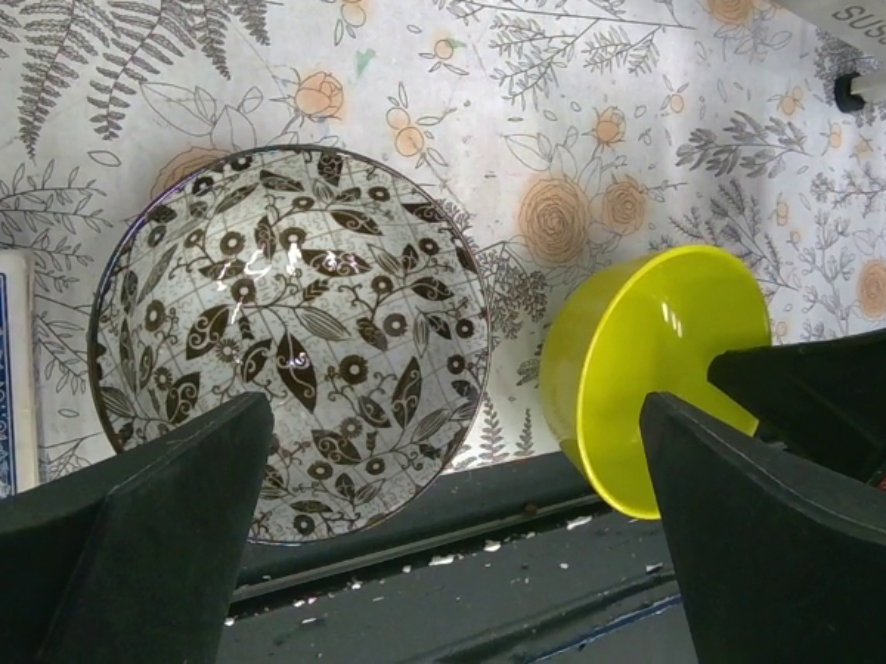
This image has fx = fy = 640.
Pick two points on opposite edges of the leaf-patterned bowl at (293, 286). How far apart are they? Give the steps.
Physical size ≈ 11.6 cm
Edges: (132, 228), (459, 444)
Size in the image = √((459 − 132)² + (444 − 228)²) = 392 px
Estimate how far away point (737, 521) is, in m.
0.097
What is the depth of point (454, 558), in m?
0.276
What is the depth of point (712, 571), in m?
0.107
